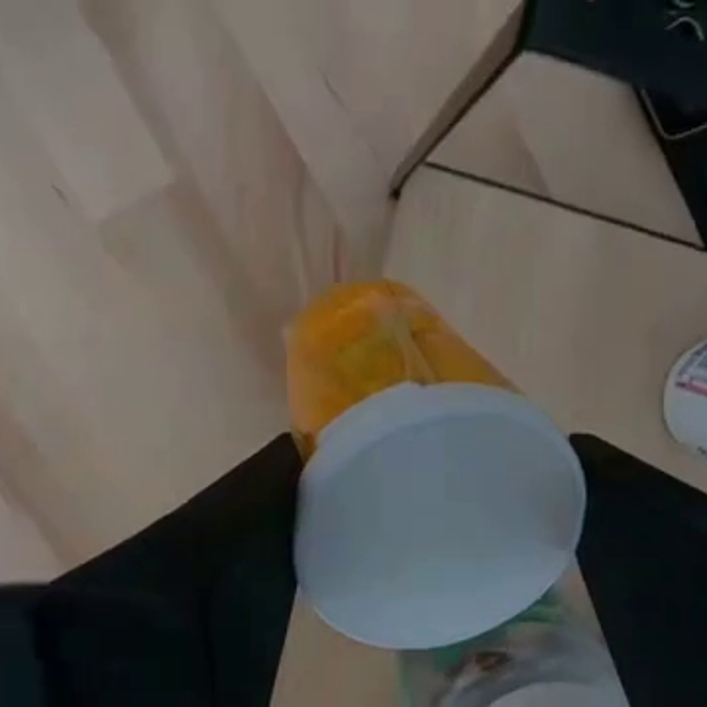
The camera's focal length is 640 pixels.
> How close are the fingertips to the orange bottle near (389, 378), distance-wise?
2.1 cm
